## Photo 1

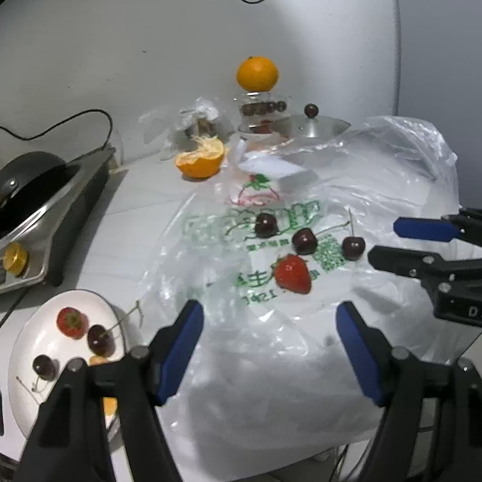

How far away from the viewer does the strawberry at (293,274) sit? Depth: 21.8 cm.
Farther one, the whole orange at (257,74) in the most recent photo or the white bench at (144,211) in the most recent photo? The more distant is the whole orange.
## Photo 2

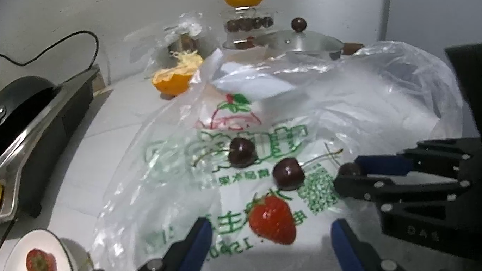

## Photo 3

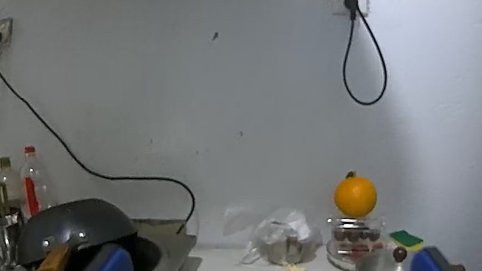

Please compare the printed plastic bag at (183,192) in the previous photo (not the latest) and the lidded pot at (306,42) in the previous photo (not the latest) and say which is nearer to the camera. That's the printed plastic bag.
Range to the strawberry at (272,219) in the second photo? The strawberry at (272,219) in the second photo sits about 14.9 cm away.
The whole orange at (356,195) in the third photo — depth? About 70.4 cm from the camera.
